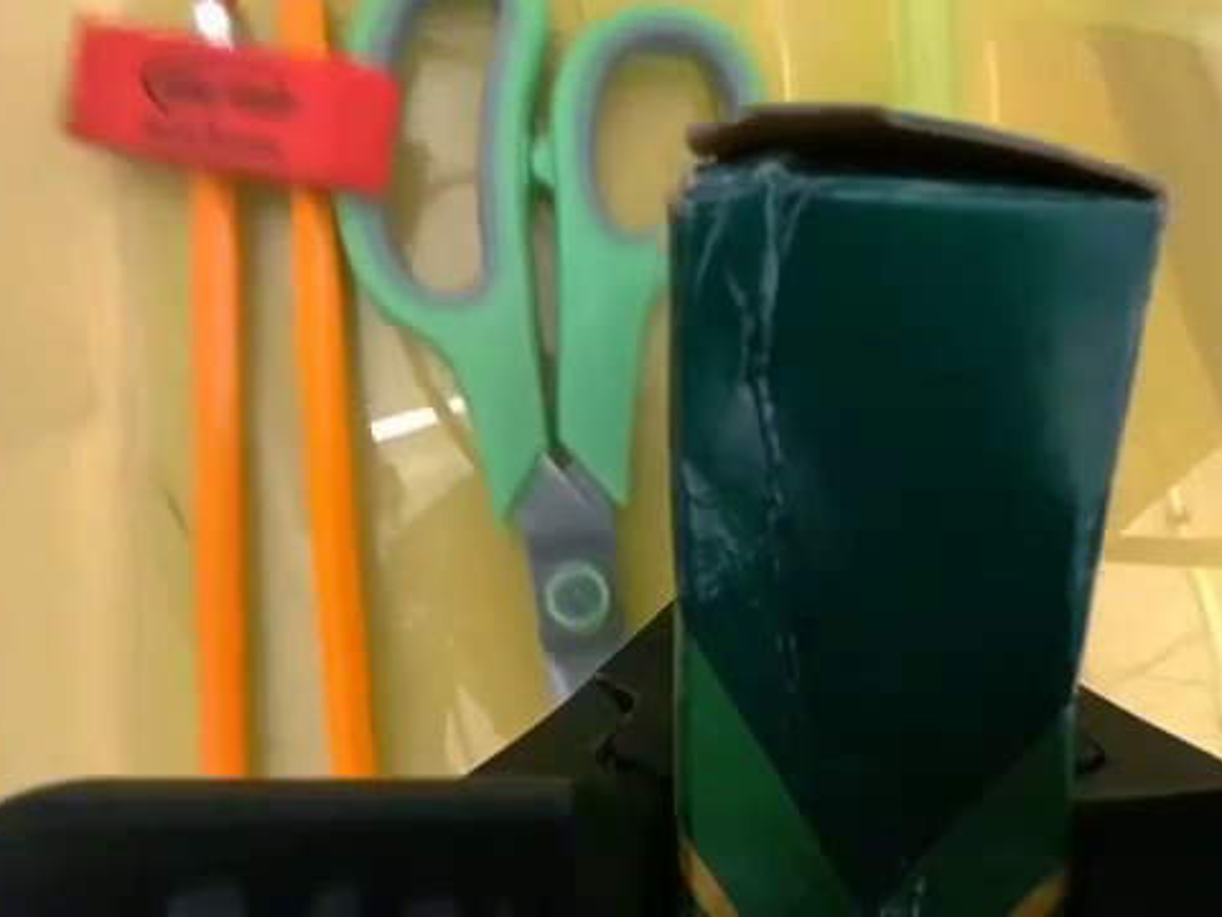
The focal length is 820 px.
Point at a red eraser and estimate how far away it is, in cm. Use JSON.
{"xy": [255, 113], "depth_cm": 13.1}
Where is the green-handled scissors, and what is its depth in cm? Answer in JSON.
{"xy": [553, 495], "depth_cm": 14.4}
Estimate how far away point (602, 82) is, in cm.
15.1
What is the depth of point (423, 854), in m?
0.035
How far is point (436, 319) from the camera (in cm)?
14.2
